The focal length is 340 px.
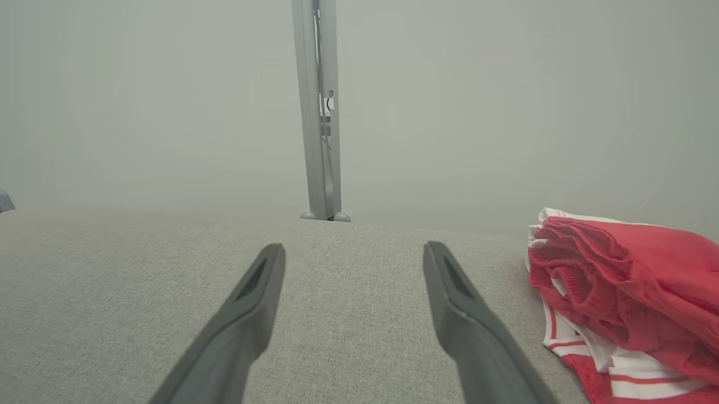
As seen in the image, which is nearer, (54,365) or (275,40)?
(54,365)

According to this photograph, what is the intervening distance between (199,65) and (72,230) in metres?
0.409

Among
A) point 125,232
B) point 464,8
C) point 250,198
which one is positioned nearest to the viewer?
point 125,232

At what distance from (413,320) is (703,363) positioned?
188mm

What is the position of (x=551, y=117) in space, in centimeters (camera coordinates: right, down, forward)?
(33.8, -14.9, 62.0)

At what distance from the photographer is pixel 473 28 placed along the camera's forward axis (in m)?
0.597

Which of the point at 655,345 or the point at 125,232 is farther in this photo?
the point at 125,232

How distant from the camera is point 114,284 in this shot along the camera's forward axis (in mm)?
329

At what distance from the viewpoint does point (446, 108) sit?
65.2 centimetres

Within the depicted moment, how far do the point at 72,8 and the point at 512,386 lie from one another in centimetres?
99.2

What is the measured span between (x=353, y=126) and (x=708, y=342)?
601 mm

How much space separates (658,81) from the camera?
0.564m

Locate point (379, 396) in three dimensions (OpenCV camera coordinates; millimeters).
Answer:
(13, 126, 214)

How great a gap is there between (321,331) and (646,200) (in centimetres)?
67.7

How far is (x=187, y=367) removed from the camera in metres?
0.063

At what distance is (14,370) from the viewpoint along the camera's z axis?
229 millimetres

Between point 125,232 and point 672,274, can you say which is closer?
point 672,274

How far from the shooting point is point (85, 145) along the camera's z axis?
82.4cm

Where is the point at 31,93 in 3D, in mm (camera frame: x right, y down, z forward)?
(-789, -263, 787)

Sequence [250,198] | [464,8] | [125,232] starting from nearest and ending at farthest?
[125,232] → [464,8] → [250,198]

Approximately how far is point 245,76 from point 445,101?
15.59 inches

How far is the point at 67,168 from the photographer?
861 millimetres

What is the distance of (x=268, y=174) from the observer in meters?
0.767
